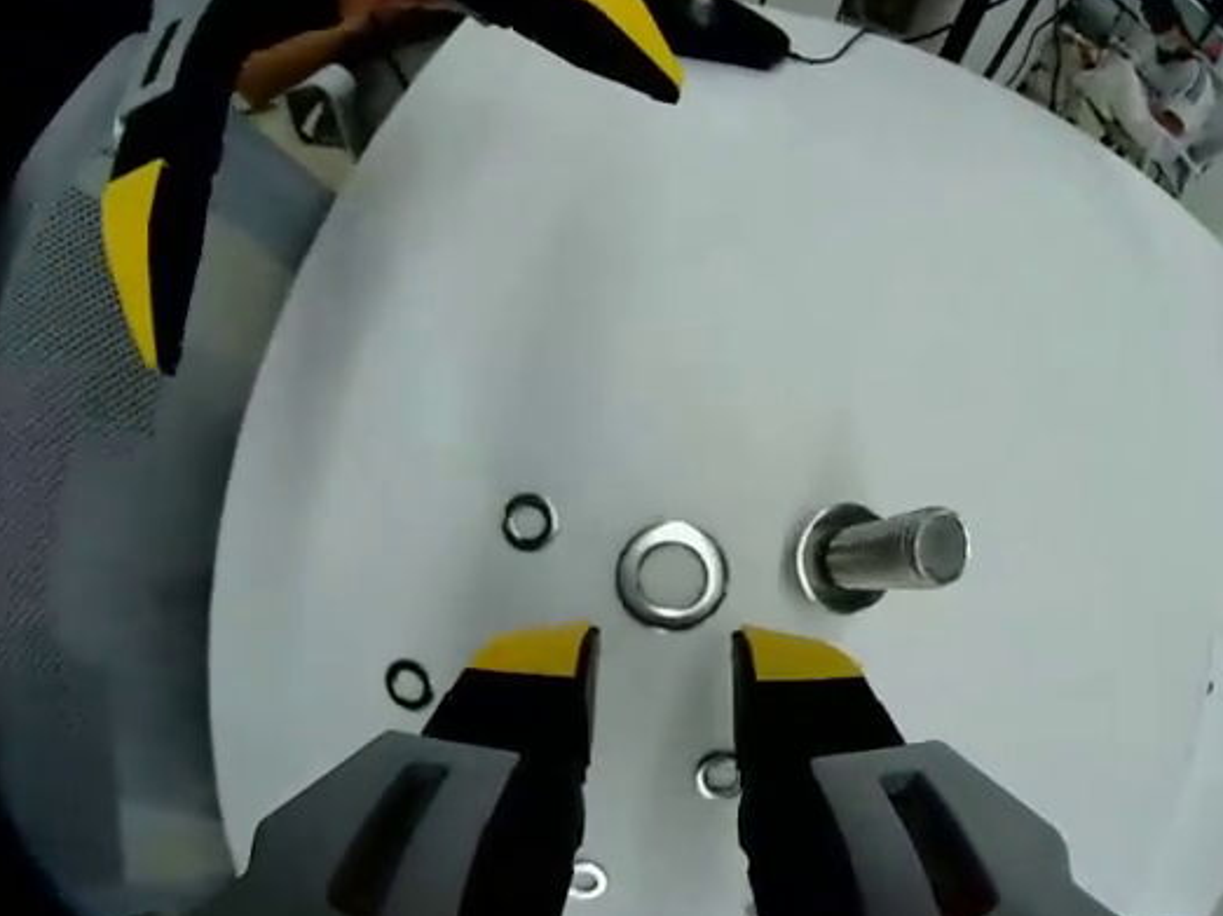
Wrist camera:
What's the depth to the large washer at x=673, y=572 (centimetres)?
The z-distance from the camera to the large washer at x=673, y=572 is 15.3 cm.
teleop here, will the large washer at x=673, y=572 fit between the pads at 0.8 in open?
no
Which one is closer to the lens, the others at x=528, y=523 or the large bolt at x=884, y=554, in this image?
The others at x=528, y=523 and the large bolt at x=884, y=554 differ in depth, and the closer of them is the large bolt.
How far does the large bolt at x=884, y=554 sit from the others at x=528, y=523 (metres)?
The large bolt at x=884, y=554 lies at a distance from the others at x=528, y=523 of about 0.108 m.
